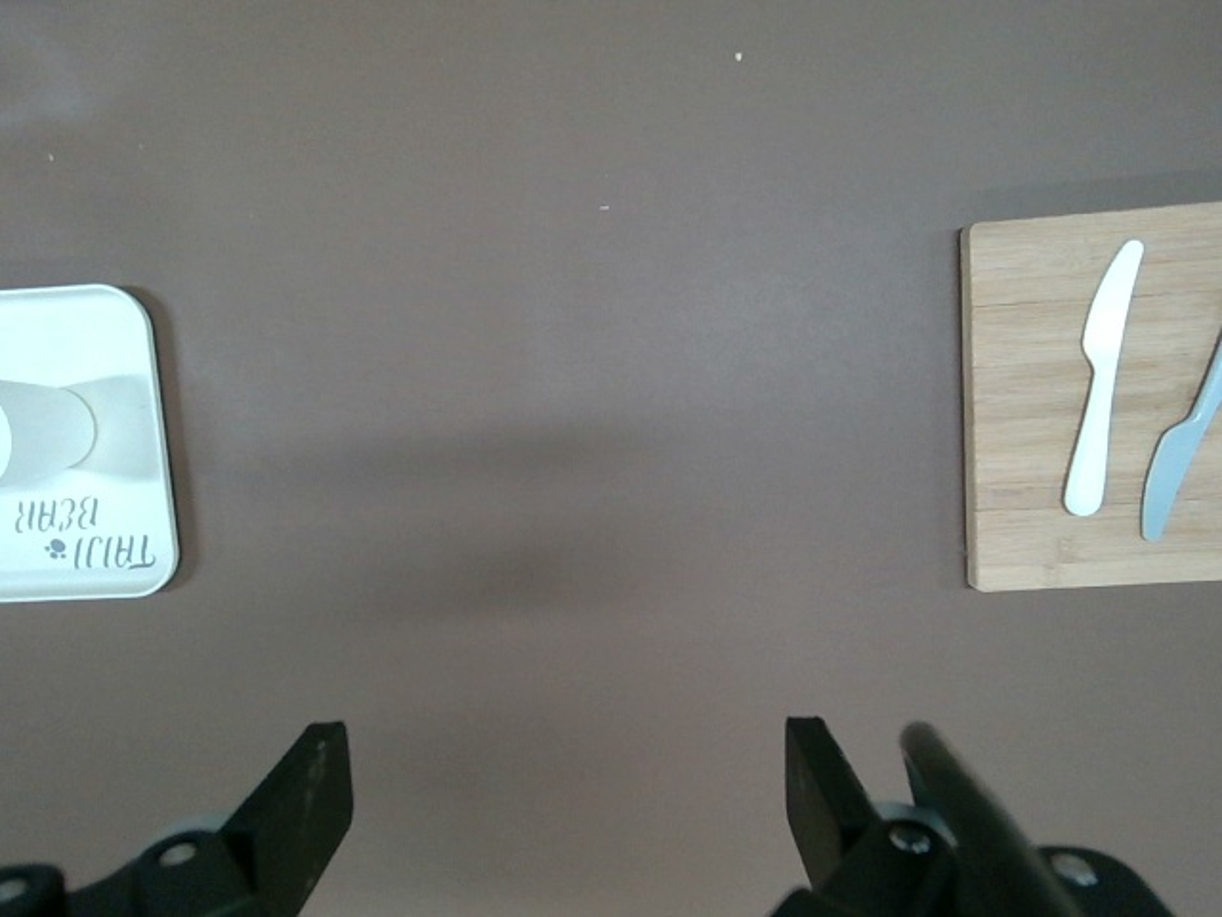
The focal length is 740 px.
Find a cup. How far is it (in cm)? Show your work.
Position in the image: (48, 430)
Opposite edges: (47, 386), (47, 474)
Size in pixels = 474 - 386 = 88 px
True size ≈ 5.8 cm
Depth = focal length × true size / size in pixels = 740 × 5.8 / 88 = 48.8 cm
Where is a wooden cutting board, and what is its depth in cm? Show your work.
Position in the image: (1033, 272)
Opposite edges: (1090, 215), (1097, 583)
Size in pixels = √((1097 - 1090)² + (583 - 215)²) = 368 px
True size ≈ 23.5 cm
Depth = focal length × true size / size in pixels = 740 × 23.5 / 368 = 47.3 cm
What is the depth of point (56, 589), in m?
0.537
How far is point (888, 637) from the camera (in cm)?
50.4
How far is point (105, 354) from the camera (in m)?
0.514
